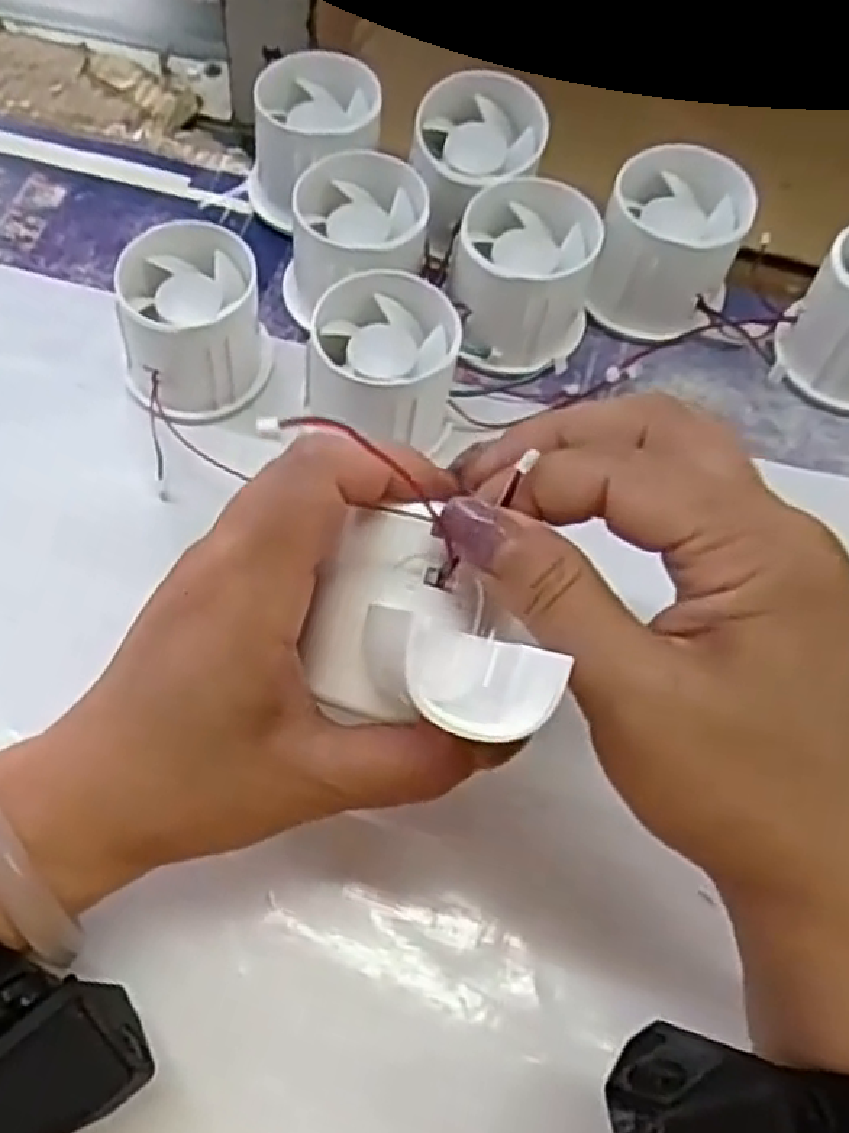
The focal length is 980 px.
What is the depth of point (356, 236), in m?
0.36
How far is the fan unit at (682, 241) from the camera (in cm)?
38.6
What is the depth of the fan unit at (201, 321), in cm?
37.0
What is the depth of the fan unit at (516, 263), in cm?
37.8
